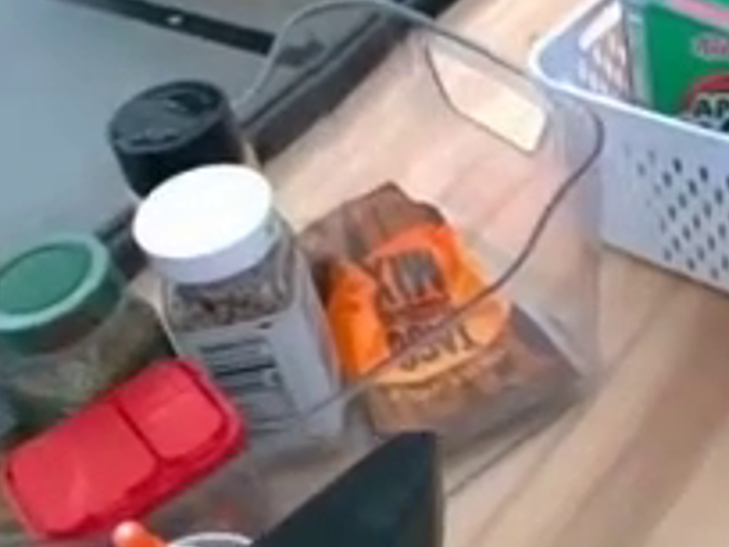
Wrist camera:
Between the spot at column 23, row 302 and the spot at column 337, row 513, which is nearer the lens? spot at column 337, row 513
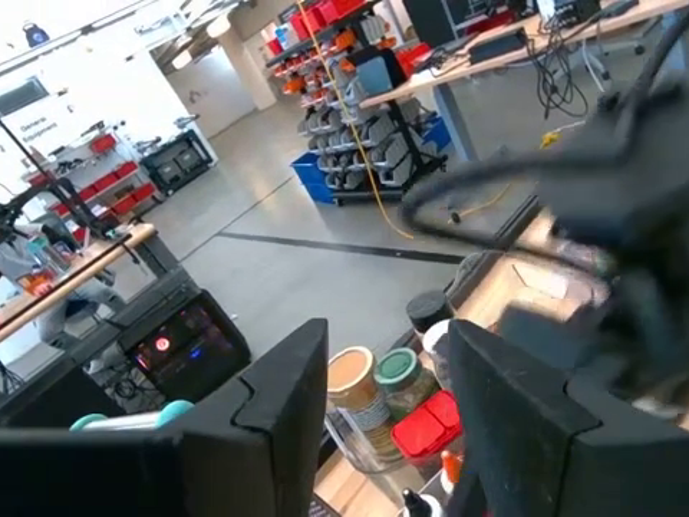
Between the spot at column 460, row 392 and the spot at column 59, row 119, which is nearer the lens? spot at column 460, row 392
